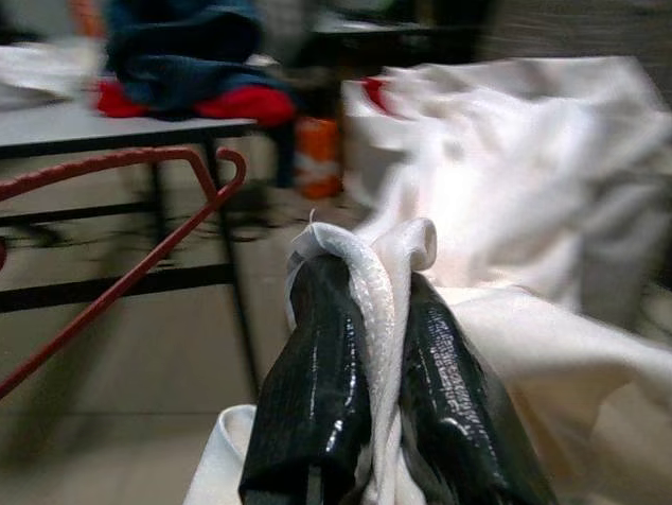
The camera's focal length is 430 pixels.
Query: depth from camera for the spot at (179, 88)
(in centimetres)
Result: 47.9 cm
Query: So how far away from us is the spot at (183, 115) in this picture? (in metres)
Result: 0.507 m
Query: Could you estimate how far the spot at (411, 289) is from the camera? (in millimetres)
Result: 73 mm
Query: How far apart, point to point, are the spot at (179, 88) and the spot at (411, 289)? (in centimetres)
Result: 48.7 cm
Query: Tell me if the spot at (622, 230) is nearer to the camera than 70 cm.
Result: yep
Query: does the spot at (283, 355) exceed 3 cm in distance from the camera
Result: yep
